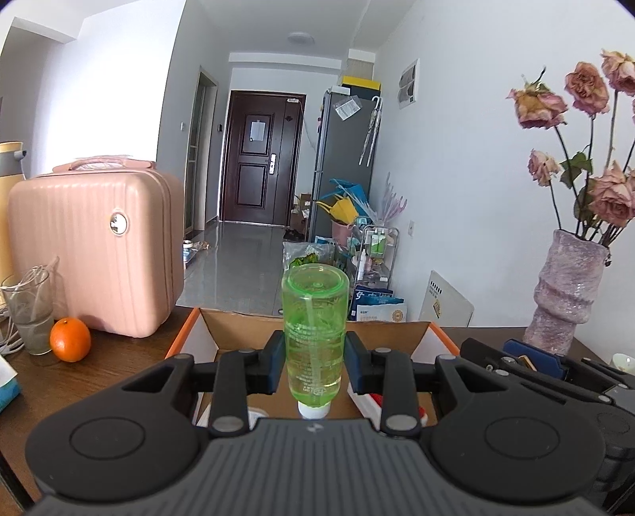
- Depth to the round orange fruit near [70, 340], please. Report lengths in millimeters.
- Somewhere near 271 millimeters.
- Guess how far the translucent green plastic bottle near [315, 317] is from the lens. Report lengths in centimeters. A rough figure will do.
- 12 centimeters or so.
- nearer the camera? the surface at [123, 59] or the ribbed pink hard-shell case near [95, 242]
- The ribbed pink hard-shell case near [95, 242] is nearer.
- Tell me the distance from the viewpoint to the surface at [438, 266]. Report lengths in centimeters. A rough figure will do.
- Roughly 138 centimeters from the viewpoint.
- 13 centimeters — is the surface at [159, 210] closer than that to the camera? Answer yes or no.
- No.
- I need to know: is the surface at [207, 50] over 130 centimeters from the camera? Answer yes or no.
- Yes.
